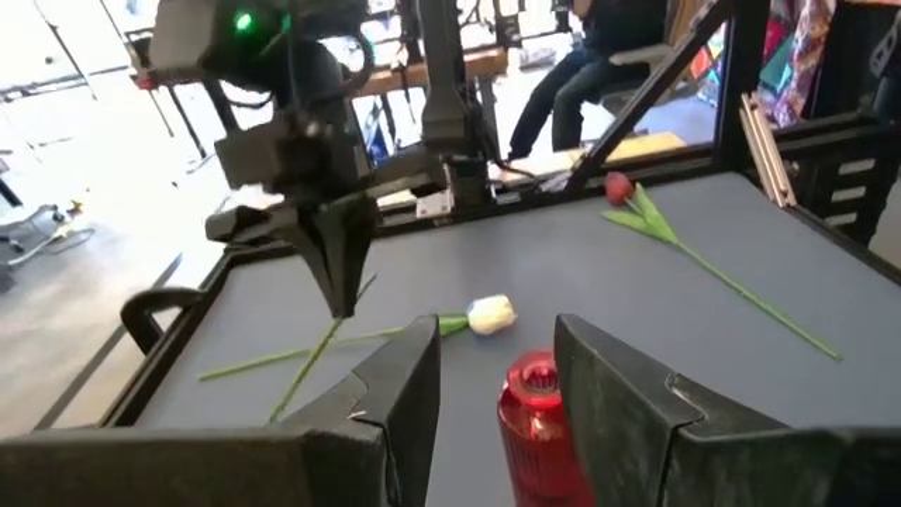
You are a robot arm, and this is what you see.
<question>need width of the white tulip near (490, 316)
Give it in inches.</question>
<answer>1.8 inches, roughly.</answer>
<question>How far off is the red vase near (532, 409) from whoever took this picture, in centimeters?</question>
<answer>I'd estimate 22.2 centimeters.</answer>
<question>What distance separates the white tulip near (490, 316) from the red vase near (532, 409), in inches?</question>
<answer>It's about 8.5 inches.</answer>
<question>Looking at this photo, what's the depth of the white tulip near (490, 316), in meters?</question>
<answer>Its depth is about 0.437 meters.</answer>
